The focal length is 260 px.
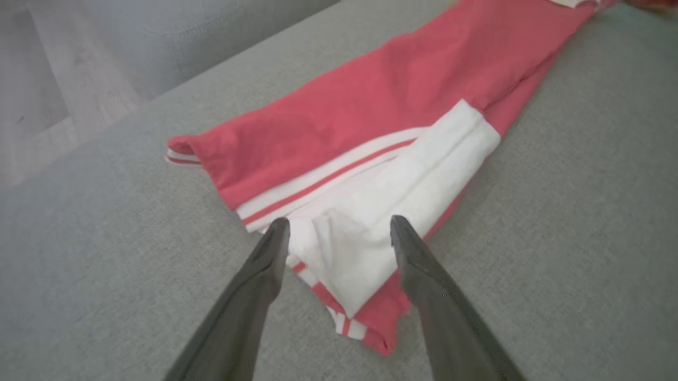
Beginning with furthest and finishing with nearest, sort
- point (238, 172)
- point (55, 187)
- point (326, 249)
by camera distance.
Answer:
point (55, 187) → point (238, 172) → point (326, 249)

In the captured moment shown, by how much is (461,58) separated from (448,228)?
4.89 inches

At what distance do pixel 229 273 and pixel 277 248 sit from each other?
0.079 meters

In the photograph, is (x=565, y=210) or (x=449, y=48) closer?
(x=565, y=210)

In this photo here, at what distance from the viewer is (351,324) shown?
0.125 metres

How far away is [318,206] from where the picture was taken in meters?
0.136

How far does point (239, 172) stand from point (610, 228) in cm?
22.5

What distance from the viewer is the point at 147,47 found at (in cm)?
40.2

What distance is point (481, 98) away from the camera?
172 millimetres

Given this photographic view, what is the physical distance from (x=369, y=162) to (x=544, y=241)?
114 millimetres

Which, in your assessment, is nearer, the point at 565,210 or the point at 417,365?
the point at 417,365

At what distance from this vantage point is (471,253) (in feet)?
0.484

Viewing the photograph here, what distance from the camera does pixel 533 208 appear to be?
15.8cm

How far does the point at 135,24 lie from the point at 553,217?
603 millimetres

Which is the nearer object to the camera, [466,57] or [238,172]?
[238,172]

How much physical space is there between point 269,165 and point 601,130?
9.51 inches

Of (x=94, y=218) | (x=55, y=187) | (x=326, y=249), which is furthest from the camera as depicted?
(x=55, y=187)

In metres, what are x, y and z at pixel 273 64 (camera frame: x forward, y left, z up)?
(0.252, 0.064, 0.136)

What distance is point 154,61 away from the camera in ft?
1.345

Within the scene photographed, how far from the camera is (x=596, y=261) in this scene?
5.70 inches

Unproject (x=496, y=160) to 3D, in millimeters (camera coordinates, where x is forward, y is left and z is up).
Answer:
(174, -107, 29)

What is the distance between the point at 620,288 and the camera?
0.456 ft

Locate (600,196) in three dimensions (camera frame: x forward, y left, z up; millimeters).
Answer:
(162, -171, 4)
